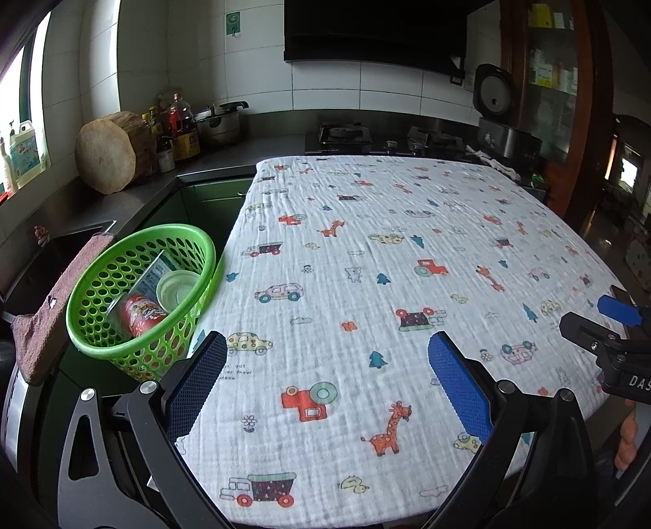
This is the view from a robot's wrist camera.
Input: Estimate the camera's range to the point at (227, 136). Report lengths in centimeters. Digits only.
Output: 93.6
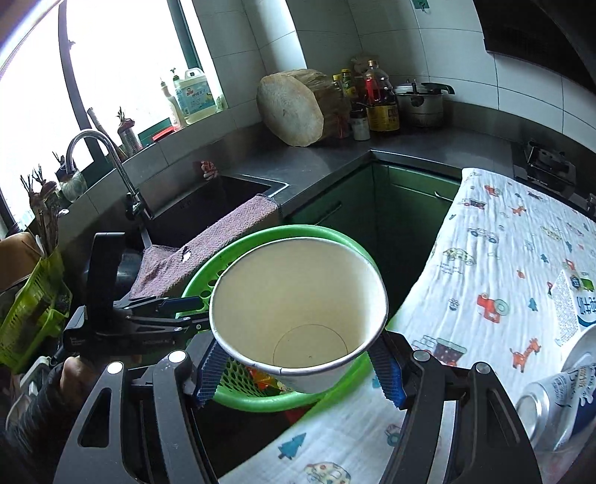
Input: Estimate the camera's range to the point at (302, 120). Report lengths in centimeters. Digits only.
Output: 68.1
